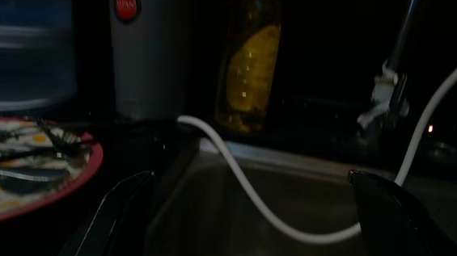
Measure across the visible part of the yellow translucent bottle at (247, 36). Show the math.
Physical size ≈ 7.7 cm
Opposite edges: (229, 33), (278, 43)
Size in pixels = √((278 − 229)² + (43 − 33)²) = 50 px
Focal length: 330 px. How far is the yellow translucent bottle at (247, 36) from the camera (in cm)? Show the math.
Depth = focal length × physical size ÷ size in pixels = 330 × 7.7 ÷ 50 = 50.8 cm
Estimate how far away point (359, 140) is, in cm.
51.9
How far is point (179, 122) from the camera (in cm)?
51.1
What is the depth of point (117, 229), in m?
0.072
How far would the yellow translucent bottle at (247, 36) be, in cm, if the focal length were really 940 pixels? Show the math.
Depth = focal length × physical size ÷ size in pixels = 940 × 7.7 ÷ 50 = 144.8 cm
